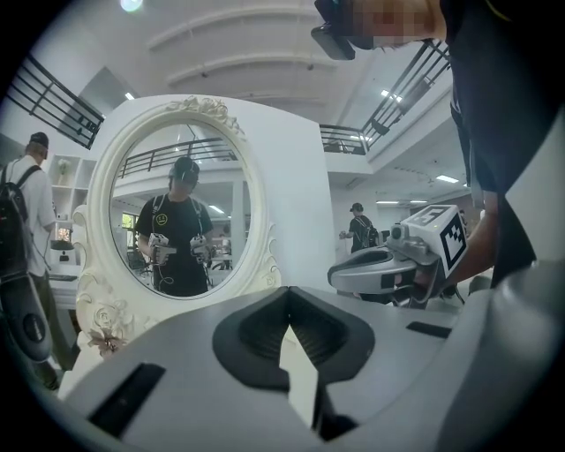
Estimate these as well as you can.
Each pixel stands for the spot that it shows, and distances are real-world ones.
| dist the spot at pixel (365, 173) to the spot at pixel (395, 196) | 2449 millimetres. |
| the spot at pixel (365, 173) distance from viewpoint | 2779 millimetres. |
| closer one (the spot at pixel (385, 250), the spot at pixel (254, 280)) | The spot at pixel (385, 250). |
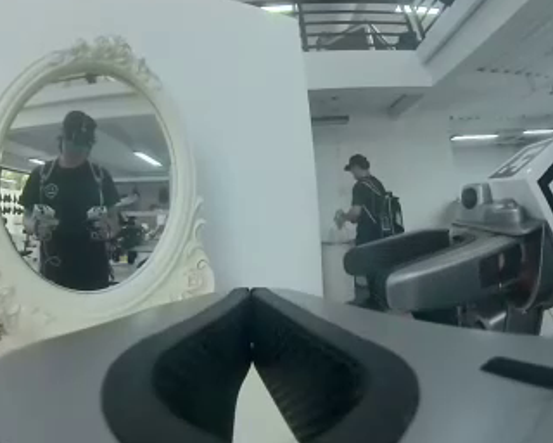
| dist the spot at pixel (56, 329) to the spot at pixel (436, 96) | 4415 millimetres. |
| the spot at pixel (377, 83) distance from viewpoint | 2685 millimetres. |
| closer one (the spot at pixel (69, 286), the spot at pixel (121, 199)) | The spot at pixel (69, 286). |
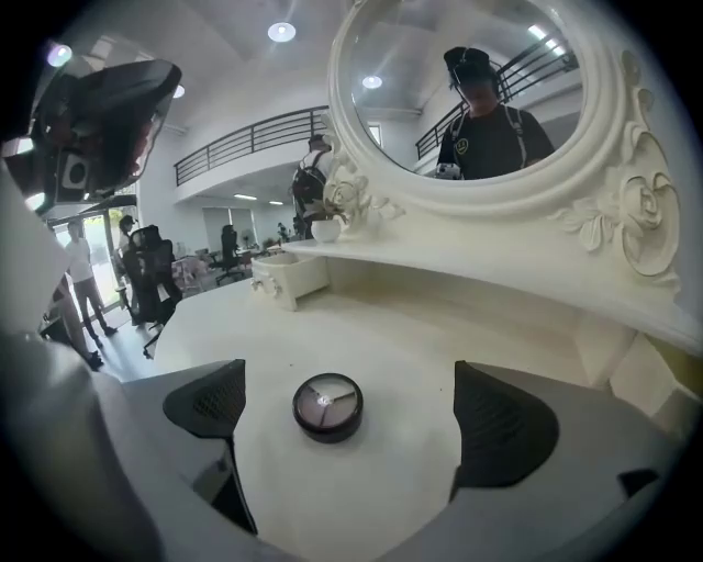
| dist the spot at pixel (422, 301) to the round black compact at (326, 406) | 195 millimetres. |
| the small white drawer box at (289, 277) distance from viewpoint | 236 millimetres. |
| closer one (the round black compact at (326, 406), the spot at pixel (268, 224)) | The round black compact at (326, 406). |
